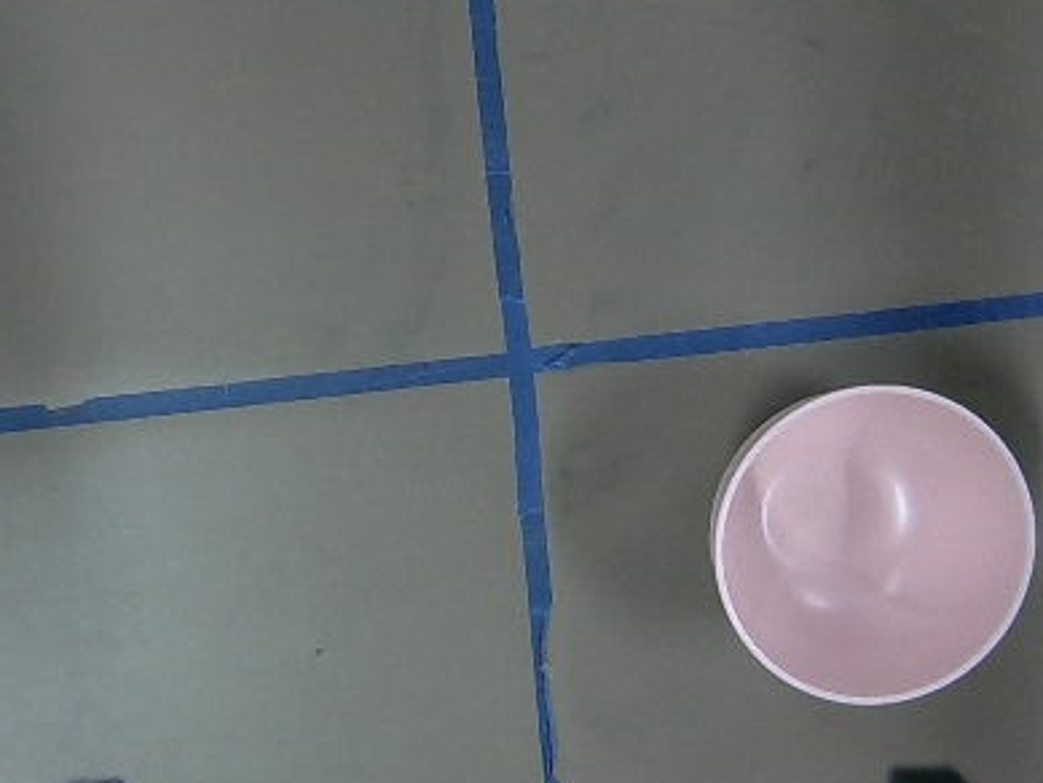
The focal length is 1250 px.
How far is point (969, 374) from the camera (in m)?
0.511
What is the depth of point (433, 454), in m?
0.506
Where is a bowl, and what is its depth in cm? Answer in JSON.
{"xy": [875, 510], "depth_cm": 51.0}
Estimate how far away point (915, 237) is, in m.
0.506
